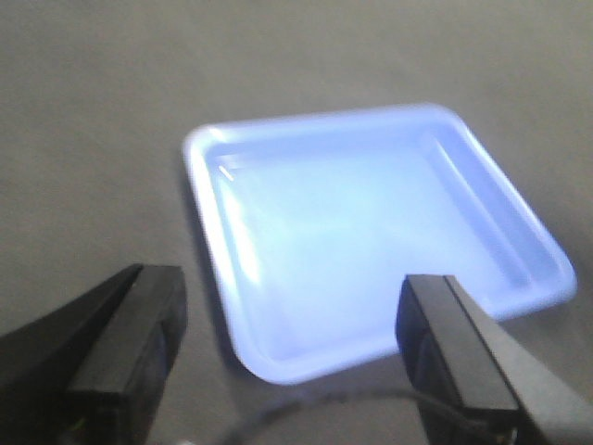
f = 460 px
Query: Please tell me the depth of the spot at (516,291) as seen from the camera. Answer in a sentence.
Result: The spot at (516,291) lies at roughly 43.9 centimetres from the camera.
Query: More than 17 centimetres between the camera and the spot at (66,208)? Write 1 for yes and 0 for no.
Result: 1
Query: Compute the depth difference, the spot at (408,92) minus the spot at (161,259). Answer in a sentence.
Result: Along the viewing axis, the spot at (408,92) lies beyond the spot at (161,259) by 23.2 centimetres.
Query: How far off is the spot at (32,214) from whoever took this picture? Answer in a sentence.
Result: The spot at (32,214) appears at a camera distance of 39.2 centimetres.
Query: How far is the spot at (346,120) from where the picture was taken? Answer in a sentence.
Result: The spot at (346,120) lies at roughly 51.5 centimetres from the camera.
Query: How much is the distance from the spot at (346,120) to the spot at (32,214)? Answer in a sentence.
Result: A straight line from the spot at (346,120) to the spot at (32,214) would be 32.6 centimetres long.
